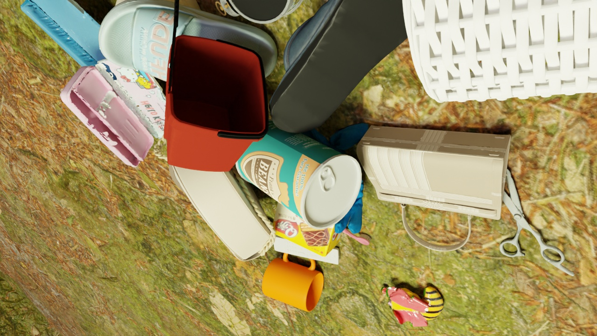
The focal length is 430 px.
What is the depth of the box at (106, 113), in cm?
72.0
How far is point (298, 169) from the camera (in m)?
0.52
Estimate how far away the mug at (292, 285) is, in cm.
83.0
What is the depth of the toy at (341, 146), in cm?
62.4
